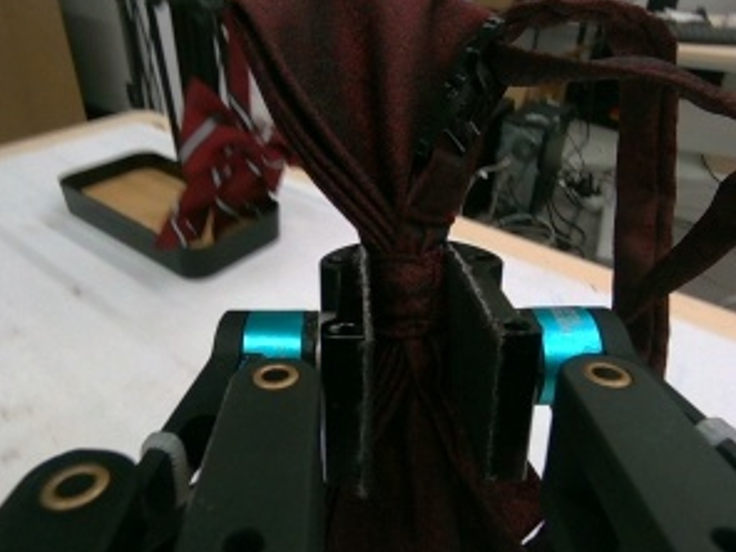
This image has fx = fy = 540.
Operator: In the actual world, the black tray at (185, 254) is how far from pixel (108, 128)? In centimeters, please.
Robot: ~39.1 centimetres
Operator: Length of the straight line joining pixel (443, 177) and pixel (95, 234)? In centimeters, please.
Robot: ~42.0 centimetres
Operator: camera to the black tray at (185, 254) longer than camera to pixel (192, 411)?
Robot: Yes
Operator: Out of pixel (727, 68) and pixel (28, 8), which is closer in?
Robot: Pixel (727, 68)
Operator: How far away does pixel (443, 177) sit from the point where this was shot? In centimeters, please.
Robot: ~10.8 centimetres
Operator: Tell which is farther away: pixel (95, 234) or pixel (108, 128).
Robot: Pixel (108, 128)
